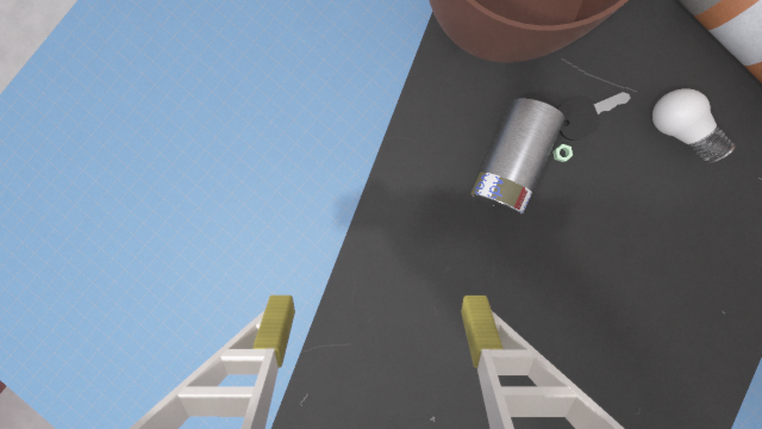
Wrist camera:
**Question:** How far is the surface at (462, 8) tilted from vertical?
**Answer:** 1°

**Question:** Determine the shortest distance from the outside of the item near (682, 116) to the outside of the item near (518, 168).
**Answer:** 59 mm

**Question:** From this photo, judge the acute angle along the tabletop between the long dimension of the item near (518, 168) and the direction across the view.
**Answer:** 67°

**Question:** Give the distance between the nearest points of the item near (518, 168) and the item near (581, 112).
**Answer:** 8 mm

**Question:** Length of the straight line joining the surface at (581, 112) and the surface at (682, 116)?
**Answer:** 52 mm

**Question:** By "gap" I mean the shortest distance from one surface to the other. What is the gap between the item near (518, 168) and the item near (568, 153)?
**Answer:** 10 mm

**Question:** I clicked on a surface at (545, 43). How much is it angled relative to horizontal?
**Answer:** 88°

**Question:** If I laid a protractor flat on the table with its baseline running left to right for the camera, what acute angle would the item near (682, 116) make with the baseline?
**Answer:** 46°

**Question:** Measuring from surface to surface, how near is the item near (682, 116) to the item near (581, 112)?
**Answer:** 14 mm

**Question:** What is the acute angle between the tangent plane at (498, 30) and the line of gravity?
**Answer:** 1°

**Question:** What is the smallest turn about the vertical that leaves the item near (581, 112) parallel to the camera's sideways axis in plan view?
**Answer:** 23°

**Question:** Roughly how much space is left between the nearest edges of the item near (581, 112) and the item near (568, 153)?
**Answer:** 5 mm

